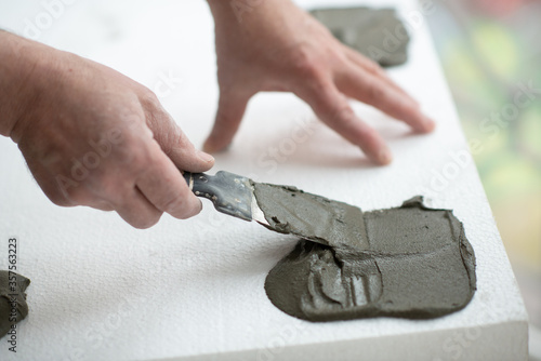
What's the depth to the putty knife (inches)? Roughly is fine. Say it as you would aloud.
Twenty-six inches.
